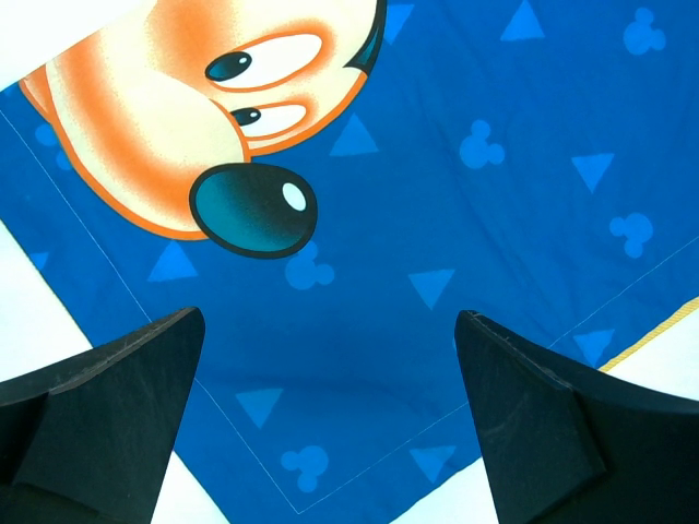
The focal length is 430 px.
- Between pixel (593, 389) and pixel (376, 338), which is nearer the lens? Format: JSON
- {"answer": "pixel (593, 389)"}
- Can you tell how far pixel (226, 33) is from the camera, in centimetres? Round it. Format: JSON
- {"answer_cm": 30}
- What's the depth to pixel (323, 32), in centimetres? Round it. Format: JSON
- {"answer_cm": 30}
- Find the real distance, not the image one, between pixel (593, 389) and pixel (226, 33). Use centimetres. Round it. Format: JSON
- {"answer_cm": 31}
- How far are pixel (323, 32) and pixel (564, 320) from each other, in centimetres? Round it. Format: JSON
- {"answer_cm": 28}
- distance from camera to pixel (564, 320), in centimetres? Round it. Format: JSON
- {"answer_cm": 33}
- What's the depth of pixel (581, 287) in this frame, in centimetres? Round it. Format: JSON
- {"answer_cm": 33}
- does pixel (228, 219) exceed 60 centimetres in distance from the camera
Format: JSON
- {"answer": false}
